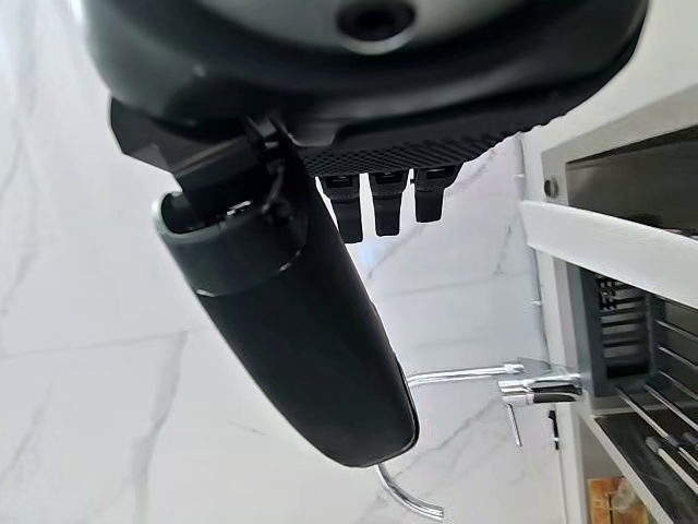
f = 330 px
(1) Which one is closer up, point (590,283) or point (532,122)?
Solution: point (532,122)
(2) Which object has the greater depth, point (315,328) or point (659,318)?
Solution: point (659,318)
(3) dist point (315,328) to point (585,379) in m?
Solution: approx. 0.468 m
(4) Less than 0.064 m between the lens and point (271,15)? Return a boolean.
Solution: true
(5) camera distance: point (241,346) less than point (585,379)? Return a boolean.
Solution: true
